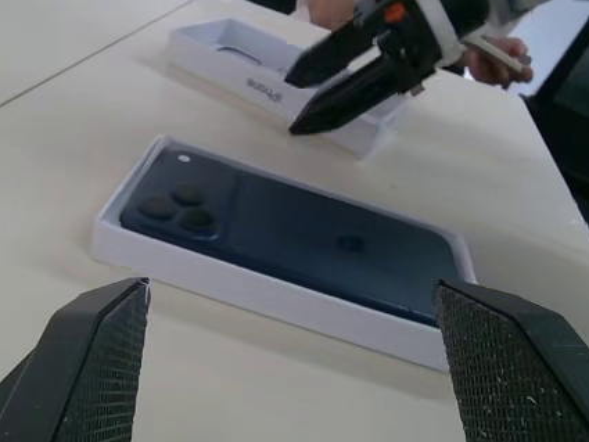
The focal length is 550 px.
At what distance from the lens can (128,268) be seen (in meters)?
0.221

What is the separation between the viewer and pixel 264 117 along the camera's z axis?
398 mm

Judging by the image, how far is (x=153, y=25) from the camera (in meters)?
0.494

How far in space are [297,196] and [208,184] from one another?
1.82 inches

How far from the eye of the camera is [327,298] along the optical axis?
0.219 metres

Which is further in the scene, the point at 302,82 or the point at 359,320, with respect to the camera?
the point at 302,82

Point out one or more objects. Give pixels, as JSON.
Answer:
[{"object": "lid", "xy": [257, 58]}]

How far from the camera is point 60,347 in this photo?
6.9 centimetres

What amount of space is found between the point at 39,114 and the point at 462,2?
0.254 meters

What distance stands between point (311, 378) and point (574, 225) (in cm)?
29.4

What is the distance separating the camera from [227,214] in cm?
24.4

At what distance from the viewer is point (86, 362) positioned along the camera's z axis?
66 millimetres

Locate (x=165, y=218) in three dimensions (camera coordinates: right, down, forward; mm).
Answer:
(-53, -1, 223)

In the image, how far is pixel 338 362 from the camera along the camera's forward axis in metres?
0.226

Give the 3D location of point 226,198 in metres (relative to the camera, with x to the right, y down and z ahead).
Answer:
(-0.032, -0.010, 0.252)

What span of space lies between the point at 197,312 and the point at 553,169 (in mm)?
402

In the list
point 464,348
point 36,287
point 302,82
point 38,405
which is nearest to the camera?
point 38,405

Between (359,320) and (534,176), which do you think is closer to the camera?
(359,320)
